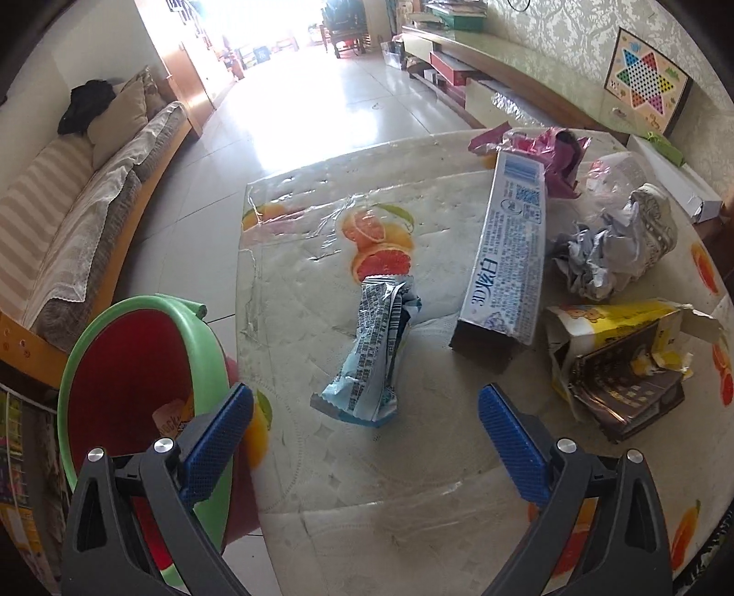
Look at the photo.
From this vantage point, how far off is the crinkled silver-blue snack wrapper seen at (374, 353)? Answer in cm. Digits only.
13.9
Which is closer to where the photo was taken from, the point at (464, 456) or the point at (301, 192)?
point at (464, 456)
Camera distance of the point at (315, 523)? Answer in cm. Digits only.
12.3
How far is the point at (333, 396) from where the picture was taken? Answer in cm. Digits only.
13.1
